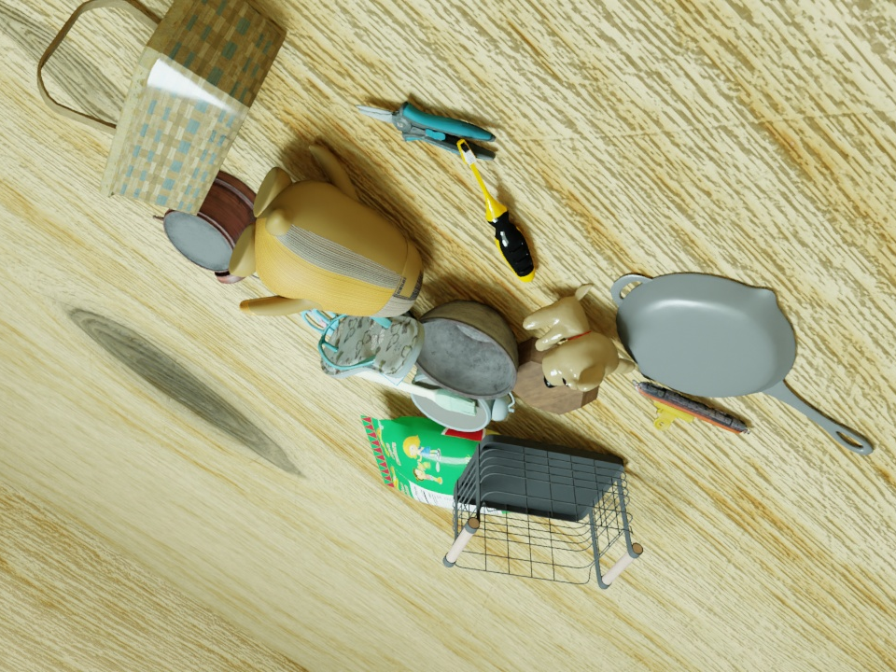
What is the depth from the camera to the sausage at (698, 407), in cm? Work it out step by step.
Edge pixels: (637, 390), (748, 431)
Real span parallel to the image plane ≈ 14.0 cm
Span in the image = sqrt((748 - 637)^2 + (431 - 390)^2) = 118 px
Focal length ≈ 860 px
Depth = focal length * real span / span in the image = 860 * 14.0 / 118 = 102.0 cm
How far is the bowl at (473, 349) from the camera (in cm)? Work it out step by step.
Edge pixels: (417, 359), (518, 358)
Real span parallel to the image plane ≈ 12.4 cm
Span in the image = sqrt((518 - 417)^2 + (359 - 358)^2) = 101 px
Depth = focal length * real span / span in the image = 860 * 12.4 / 101 = 105.6 cm
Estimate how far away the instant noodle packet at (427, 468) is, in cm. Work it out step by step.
Edge pixels: (362, 422), (466, 466)
Real span parallel to the image plane ≈ 16.9 cm
Span in the image = sqrt((466 - 362)^2 + (466 - 422)^2) = 113 px
Depth = focal length * real span / span in the image = 860 * 16.9 / 113 = 128.6 cm
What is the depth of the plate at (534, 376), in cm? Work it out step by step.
Edge pixels: (519, 343), (593, 400)
Real span parallel to the image plane ≈ 11.9 cm
Span in the image = sqrt((593 - 519)^2 + (400 - 343)^2) = 93 px
Depth = focal length * real span / span in the image = 860 * 11.9 / 93 = 110.0 cm
